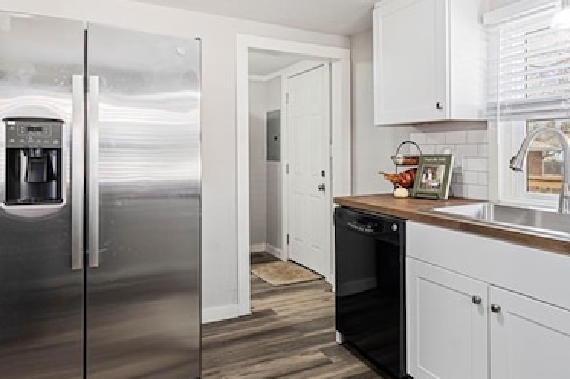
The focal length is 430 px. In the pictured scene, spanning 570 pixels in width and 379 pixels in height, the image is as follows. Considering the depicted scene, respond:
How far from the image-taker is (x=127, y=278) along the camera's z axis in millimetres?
2112

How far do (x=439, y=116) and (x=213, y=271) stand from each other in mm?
1906

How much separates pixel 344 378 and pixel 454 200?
46.7 inches

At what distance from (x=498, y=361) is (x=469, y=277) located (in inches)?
12.9

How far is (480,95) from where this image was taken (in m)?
2.42

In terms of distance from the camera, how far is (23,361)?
1.96m

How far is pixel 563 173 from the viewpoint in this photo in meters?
2.01

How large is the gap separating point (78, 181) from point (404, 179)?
1877 mm

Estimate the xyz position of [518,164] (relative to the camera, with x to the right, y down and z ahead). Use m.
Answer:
(1.12, -0.13, 2.01)

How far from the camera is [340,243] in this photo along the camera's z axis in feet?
8.90

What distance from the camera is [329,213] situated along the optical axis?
3996 mm

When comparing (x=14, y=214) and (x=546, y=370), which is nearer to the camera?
(x=546, y=370)

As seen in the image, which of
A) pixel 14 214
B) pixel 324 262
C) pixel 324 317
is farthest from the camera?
pixel 324 262

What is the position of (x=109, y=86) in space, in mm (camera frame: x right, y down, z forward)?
(-812, -485, 1984)

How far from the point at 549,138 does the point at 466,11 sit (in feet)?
2.75

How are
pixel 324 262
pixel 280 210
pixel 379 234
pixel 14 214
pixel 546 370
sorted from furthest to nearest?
pixel 280 210, pixel 324 262, pixel 379 234, pixel 14 214, pixel 546 370

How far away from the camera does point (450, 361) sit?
6.49 ft

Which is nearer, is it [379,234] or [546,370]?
[546,370]

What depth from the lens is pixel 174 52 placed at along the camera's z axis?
211cm

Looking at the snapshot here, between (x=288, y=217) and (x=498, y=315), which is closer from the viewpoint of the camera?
(x=498, y=315)

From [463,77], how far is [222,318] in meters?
2.33

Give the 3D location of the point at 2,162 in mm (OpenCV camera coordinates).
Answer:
(-1185, -120, 1843)

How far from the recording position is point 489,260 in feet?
5.69
